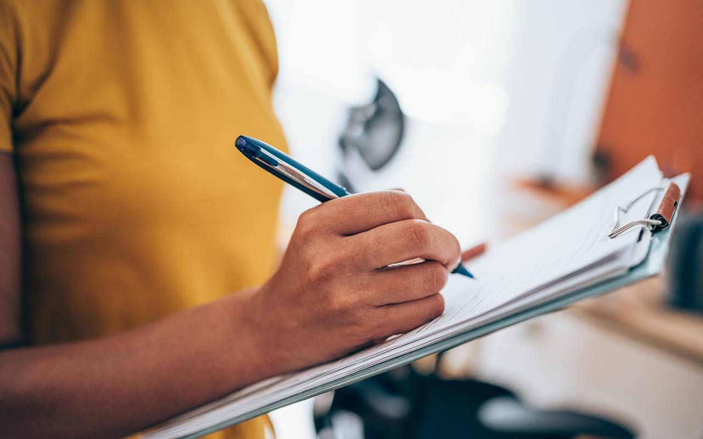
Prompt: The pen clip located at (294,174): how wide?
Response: roughly 0.6 cm

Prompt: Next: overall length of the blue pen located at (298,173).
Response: Approximately 13.0 cm.

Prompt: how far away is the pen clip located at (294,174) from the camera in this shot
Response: The camera is 26.3 cm from the pen clip located at (294,174).

